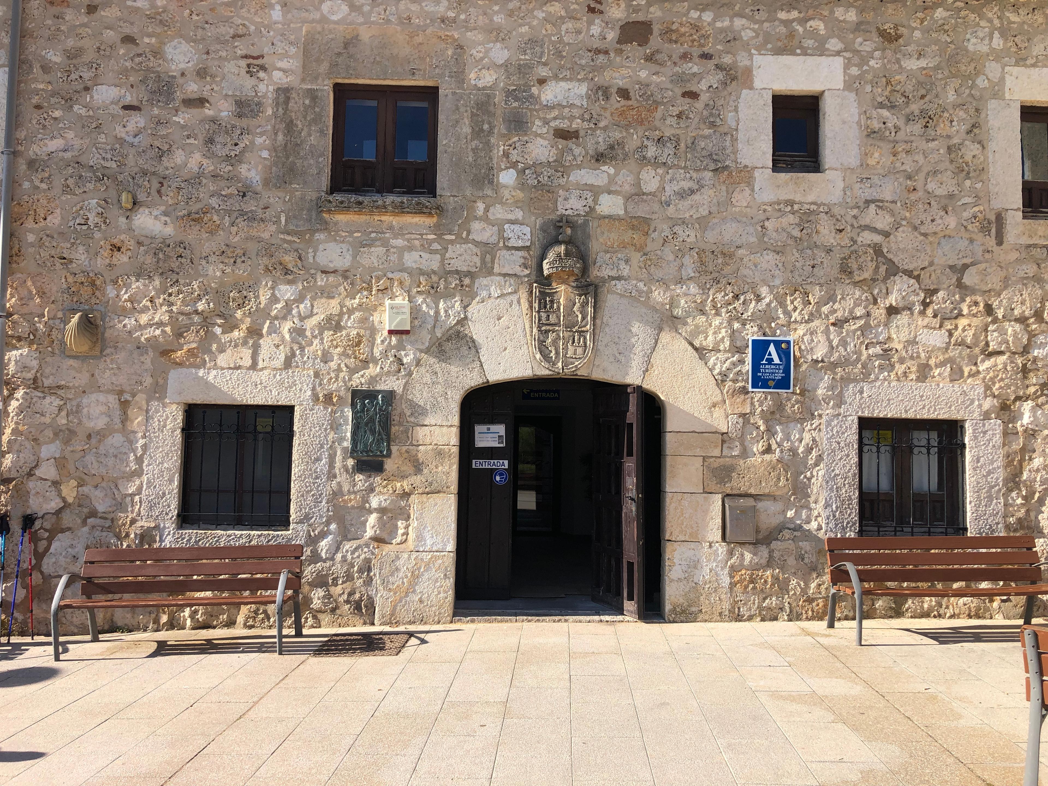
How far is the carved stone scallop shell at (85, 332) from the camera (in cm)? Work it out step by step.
Edge pixels: (83, 310), (83, 355)
Real span ≈ 31.7 cm
Span in the image = 355 − 310 = 45 px
Focal length ≈ 750 px
Distance from the camera = focal length × real span ÷ span in the image = 750 × 31.7 ÷ 45 = 528.3 cm
